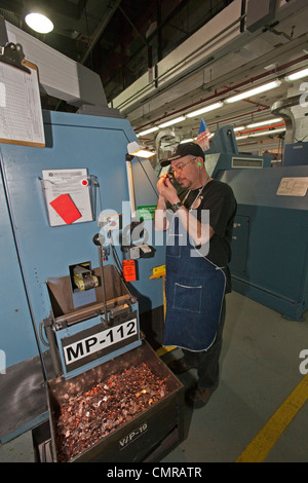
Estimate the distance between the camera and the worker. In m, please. around 1.44m
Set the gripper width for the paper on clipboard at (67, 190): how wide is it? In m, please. around 0.23m
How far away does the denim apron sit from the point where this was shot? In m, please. around 1.47m
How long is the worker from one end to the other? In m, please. around 1.56m
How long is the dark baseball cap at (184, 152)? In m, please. around 0.24m
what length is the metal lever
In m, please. around 0.49m
